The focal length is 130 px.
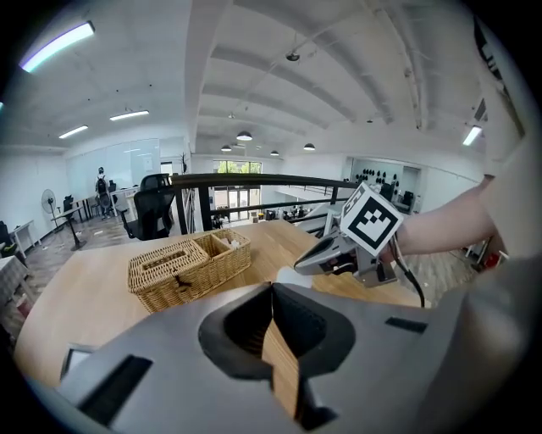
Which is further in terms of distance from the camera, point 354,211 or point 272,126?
point 272,126

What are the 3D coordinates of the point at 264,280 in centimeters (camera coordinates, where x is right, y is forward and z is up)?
(-1.6, 34.4, -17.8)

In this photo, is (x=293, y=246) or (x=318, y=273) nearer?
(x=318, y=273)

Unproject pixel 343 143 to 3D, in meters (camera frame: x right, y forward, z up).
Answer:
(3.306, 4.851, 3.418)

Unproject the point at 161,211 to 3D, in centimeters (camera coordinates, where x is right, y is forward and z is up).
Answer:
(-126.0, 121.6, 8.7)

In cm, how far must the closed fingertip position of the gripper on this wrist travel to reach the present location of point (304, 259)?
15.4

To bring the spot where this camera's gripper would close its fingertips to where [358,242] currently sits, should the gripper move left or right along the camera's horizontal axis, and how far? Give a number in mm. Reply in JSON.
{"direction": "right", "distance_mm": 115}

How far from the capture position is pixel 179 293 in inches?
8.30

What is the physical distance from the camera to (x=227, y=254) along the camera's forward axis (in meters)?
0.301

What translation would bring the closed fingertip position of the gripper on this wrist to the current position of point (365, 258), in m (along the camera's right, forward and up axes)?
(0.136, 0.053, -0.007)

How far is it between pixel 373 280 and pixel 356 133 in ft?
21.456

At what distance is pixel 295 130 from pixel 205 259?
24.357 feet

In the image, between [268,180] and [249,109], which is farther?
[249,109]

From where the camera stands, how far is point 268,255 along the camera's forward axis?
0.464m

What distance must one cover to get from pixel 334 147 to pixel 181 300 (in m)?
6.928

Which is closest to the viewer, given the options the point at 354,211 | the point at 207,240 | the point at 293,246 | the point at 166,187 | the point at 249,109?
the point at 354,211

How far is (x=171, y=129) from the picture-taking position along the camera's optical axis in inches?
139.56

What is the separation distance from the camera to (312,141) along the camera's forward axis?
236.39 inches

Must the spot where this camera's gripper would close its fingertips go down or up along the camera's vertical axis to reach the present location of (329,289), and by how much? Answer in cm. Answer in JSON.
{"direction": "down", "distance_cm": 15.3}

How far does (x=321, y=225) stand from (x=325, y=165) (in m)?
5.512

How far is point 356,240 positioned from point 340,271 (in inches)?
4.11

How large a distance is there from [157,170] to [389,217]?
229.66 inches

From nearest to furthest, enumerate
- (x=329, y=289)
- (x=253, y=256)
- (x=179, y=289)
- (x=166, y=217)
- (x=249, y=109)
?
(x=179, y=289) → (x=329, y=289) → (x=253, y=256) → (x=166, y=217) → (x=249, y=109)

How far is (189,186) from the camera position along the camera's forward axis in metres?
0.659

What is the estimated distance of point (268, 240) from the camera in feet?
1.865

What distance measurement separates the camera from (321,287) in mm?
336

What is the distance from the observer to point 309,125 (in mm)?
5337
